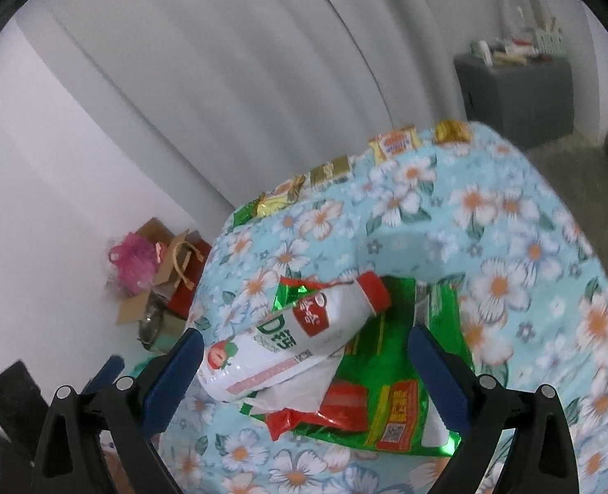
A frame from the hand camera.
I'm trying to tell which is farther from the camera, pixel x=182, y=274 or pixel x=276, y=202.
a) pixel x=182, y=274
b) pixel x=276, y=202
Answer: a
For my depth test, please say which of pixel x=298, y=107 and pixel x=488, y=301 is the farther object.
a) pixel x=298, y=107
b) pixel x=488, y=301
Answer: a
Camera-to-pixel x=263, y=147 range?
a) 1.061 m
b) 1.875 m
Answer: a
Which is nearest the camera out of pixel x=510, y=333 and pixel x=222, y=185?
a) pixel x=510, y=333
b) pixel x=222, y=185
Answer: a
